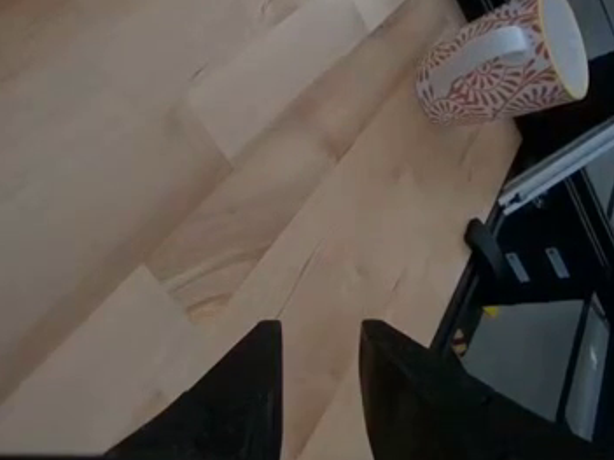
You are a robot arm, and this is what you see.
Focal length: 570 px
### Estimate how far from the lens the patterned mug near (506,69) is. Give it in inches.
15.5 inches

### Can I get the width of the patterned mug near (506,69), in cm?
7.3 centimeters

